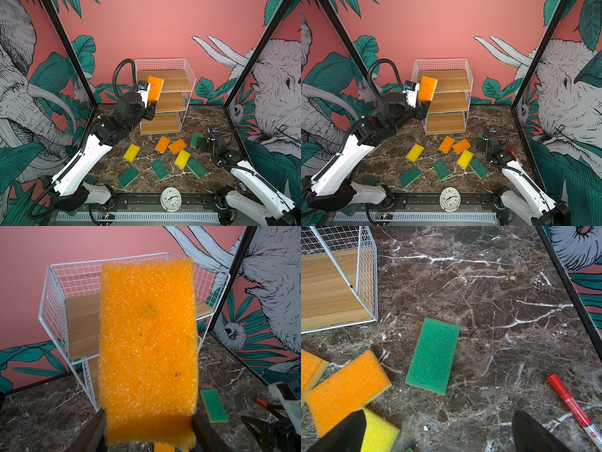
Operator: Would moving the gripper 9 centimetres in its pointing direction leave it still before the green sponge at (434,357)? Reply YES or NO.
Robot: YES
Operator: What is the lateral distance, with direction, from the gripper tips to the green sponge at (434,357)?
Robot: 0.3 centimetres left
